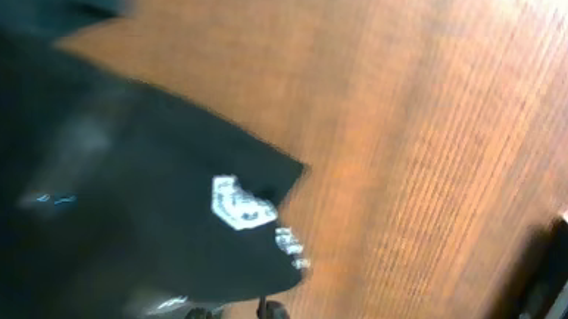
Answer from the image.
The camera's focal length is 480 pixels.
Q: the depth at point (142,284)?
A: Depth: 22 centimetres.
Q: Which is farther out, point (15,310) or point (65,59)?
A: My answer is point (15,310).
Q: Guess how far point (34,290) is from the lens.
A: About 23 centimetres from the camera.
